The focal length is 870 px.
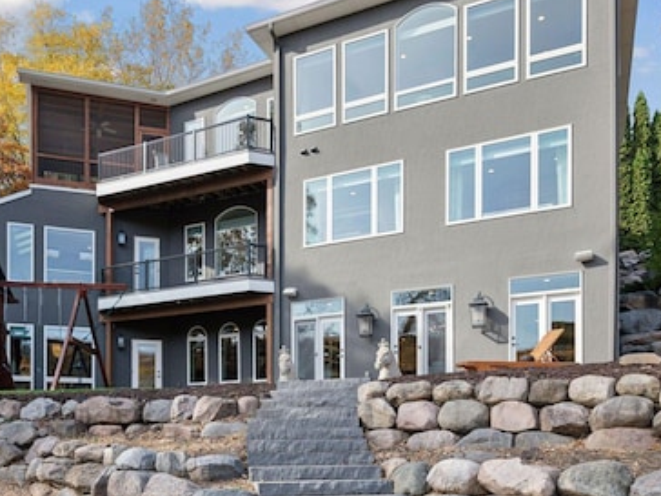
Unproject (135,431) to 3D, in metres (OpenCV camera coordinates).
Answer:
(-2.59, 2.44, 11.29)

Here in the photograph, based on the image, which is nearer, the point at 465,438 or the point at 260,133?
the point at 465,438

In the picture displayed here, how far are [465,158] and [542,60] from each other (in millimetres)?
2120

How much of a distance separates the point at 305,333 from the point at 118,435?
6898 mm

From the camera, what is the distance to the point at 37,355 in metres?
20.3

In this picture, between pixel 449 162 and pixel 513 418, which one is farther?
pixel 449 162

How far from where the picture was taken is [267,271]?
18.8 meters

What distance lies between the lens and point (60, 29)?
30998 millimetres

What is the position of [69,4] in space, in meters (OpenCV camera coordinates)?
(-9.53, -8.90, 31.28)

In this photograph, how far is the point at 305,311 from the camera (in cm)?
1775

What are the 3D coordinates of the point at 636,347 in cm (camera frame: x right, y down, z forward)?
(580, 191, 1699)

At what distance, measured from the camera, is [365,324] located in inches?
656

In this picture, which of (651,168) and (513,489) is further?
(651,168)

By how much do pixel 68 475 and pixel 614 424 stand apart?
19.2ft

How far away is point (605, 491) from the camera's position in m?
7.10

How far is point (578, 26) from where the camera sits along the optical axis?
15.2 metres

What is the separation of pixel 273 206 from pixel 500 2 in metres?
6.09

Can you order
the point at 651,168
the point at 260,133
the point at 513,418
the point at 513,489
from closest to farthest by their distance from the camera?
the point at 513,489 → the point at 513,418 → the point at 260,133 → the point at 651,168

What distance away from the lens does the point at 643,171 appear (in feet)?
96.0

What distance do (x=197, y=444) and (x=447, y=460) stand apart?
131 inches

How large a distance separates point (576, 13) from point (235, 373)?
34.7 feet

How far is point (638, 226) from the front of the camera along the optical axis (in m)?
28.2

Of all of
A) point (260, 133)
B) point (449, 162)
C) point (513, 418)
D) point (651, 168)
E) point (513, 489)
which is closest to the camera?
point (513, 489)
